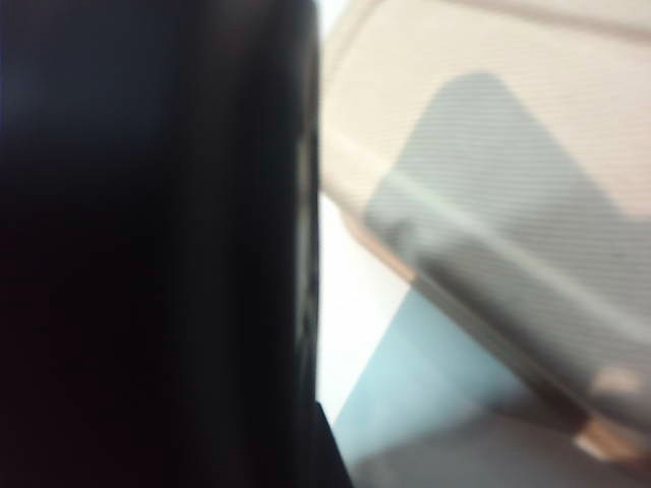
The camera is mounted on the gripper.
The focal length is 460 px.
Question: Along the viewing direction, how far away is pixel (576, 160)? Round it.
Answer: 4 inches

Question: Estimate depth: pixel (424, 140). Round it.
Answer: 5 inches

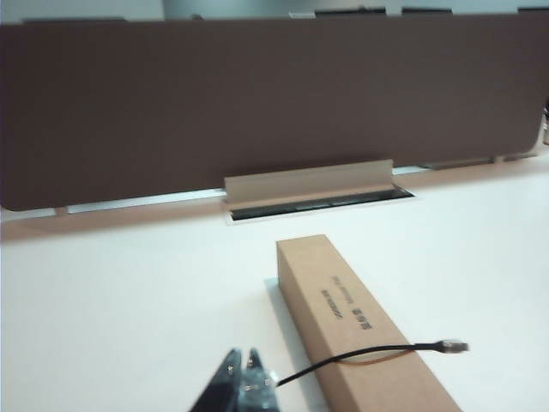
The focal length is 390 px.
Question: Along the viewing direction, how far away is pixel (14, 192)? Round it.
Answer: 29 inches

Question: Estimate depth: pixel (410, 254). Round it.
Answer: 23 inches

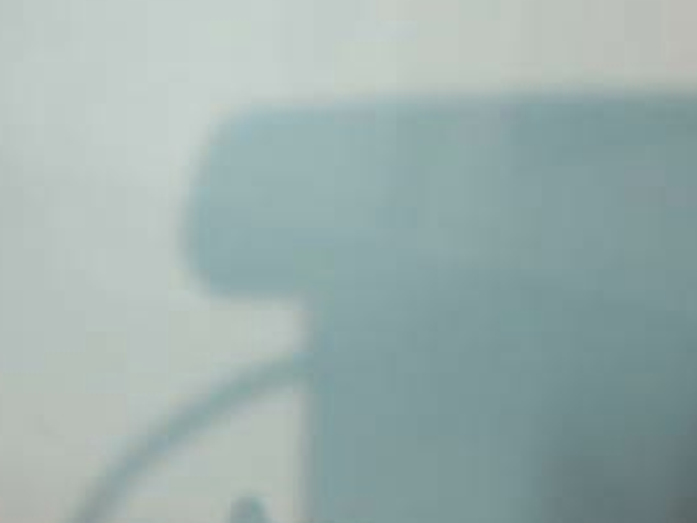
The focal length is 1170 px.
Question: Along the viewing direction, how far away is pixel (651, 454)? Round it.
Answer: 6 inches

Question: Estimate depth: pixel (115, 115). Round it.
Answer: 6 inches

